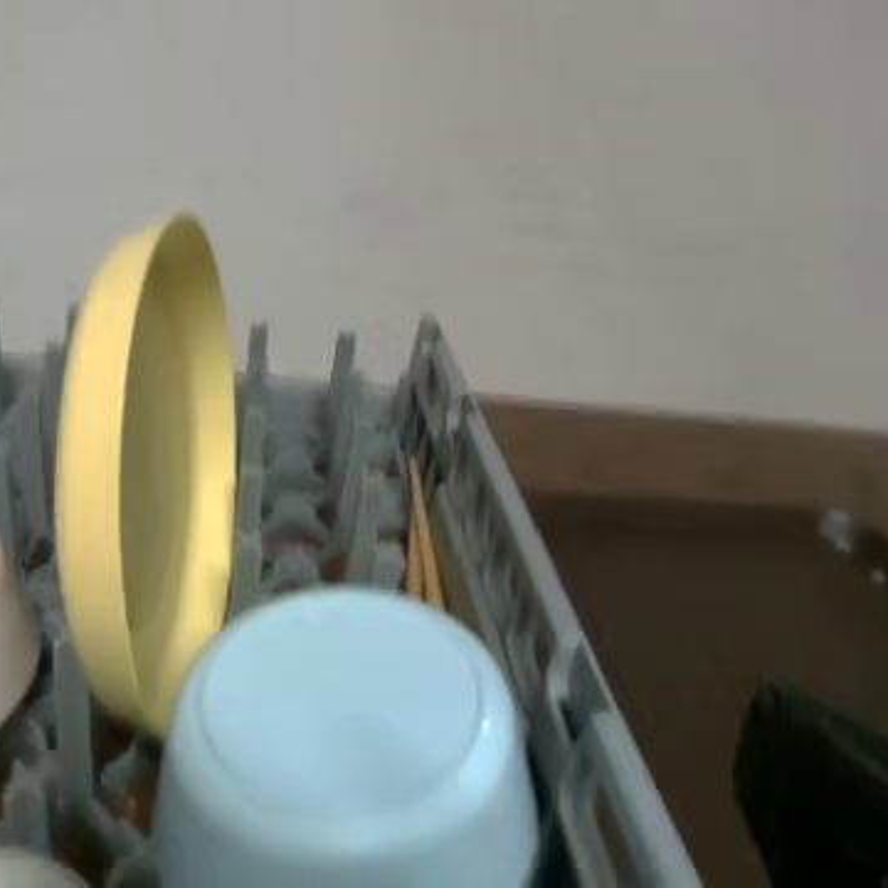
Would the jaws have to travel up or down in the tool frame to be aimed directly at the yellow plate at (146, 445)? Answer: down
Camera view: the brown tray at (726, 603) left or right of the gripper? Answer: right
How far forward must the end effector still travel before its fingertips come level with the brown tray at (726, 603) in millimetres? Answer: about 308 mm
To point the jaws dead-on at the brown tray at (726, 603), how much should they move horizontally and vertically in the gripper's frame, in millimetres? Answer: 222 mm right, 216 mm down
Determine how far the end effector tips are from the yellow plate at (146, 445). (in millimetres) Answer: about 250 mm
